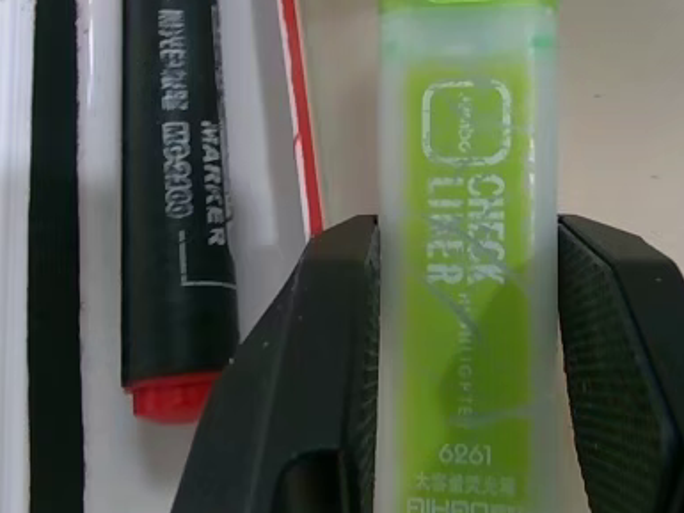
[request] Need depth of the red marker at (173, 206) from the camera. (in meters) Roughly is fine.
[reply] approx. 0.12 meters
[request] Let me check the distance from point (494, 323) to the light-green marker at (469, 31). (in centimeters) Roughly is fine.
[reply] approx. 4 centimeters
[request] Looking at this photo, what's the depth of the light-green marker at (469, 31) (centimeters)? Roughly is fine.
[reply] approx. 9 centimeters
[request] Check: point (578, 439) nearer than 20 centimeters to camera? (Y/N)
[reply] Y
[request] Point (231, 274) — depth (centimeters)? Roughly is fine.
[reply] approx. 12 centimeters
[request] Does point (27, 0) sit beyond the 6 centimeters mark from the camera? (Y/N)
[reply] Y
